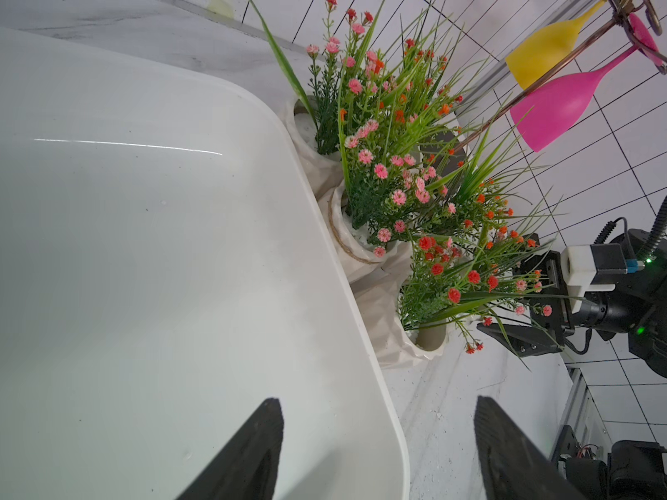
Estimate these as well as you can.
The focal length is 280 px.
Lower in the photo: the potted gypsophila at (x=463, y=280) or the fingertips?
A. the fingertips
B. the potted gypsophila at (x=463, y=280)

A

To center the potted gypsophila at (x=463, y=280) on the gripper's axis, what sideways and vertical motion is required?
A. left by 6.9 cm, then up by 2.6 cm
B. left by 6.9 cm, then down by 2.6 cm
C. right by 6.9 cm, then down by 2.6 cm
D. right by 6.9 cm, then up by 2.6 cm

C

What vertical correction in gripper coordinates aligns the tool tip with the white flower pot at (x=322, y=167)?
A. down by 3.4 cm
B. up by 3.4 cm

B

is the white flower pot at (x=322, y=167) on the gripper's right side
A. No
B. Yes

A

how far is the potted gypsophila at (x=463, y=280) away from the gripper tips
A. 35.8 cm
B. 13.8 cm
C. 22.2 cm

B

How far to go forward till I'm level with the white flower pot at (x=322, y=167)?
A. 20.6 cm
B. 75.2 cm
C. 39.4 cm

A

